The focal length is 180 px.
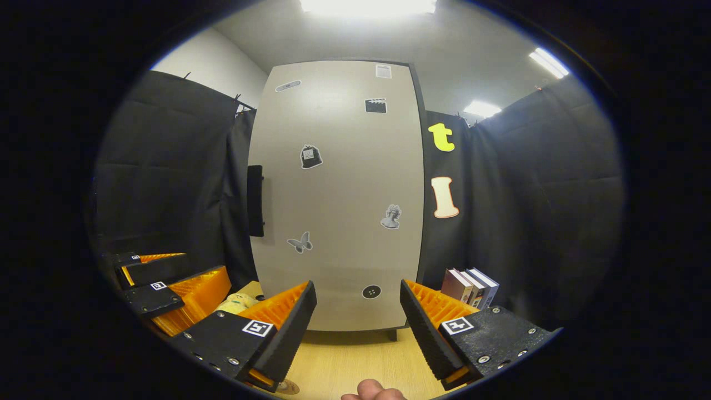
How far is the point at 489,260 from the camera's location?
71.7cm

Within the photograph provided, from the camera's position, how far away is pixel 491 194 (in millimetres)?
744

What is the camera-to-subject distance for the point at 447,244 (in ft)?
2.696

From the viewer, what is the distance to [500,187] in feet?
2.334

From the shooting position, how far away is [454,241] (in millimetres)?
822

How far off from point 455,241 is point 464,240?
0.059 metres

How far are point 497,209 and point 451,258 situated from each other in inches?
15.47

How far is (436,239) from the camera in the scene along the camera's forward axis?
82.3 centimetres

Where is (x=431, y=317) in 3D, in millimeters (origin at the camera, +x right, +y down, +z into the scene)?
(45, 77, 79)

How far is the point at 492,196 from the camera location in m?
0.741

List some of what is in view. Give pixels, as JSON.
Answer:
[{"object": "counter", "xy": [345, 361]}, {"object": "handle", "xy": [255, 200]}]

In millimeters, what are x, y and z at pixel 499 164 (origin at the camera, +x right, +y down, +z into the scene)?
(787, -251, 722)

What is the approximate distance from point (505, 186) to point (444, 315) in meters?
0.976

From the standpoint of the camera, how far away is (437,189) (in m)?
0.826
